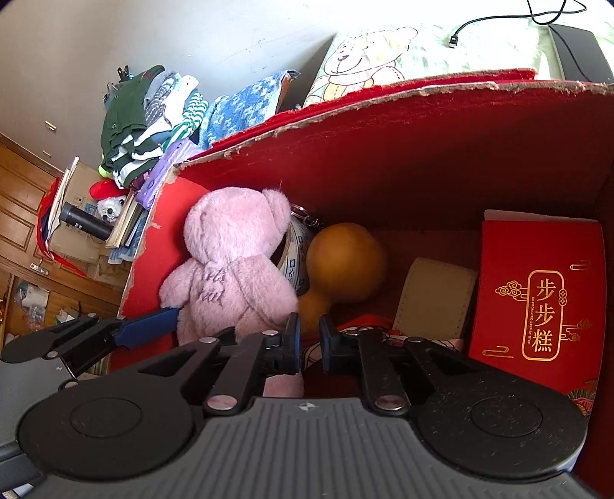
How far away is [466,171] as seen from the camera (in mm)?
126

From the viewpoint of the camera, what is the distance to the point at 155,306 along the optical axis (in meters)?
0.189

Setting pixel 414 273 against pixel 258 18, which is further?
pixel 258 18

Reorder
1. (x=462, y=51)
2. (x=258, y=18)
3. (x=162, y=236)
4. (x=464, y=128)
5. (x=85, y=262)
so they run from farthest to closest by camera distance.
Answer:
(x=85, y=262) → (x=258, y=18) → (x=462, y=51) → (x=162, y=236) → (x=464, y=128)

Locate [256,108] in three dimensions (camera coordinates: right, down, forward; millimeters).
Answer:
(-96, -260, 473)

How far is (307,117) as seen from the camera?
0.424 ft

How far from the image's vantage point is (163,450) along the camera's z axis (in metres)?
0.038

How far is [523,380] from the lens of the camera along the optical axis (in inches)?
2.09

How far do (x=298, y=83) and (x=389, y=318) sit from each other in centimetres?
59.8

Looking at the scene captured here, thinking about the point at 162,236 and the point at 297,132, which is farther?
the point at 162,236

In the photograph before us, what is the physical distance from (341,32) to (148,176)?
469 mm

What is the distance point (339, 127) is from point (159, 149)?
0.548m

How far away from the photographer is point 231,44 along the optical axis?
20.25 inches

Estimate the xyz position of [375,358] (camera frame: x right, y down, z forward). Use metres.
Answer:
(0.019, 0.031, 0.078)

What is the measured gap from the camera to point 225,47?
525mm

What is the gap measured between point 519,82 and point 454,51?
28.2 centimetres

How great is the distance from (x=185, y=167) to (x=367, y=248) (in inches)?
5.53

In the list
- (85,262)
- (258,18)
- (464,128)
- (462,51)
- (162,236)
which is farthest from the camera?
(85,262)

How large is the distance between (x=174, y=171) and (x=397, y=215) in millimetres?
167

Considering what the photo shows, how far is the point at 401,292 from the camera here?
18.5cm

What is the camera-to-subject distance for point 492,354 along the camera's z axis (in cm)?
11.4

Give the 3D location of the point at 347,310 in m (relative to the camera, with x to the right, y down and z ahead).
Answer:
(0.027, 0.041, 0.194)

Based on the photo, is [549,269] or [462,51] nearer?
[549,269]
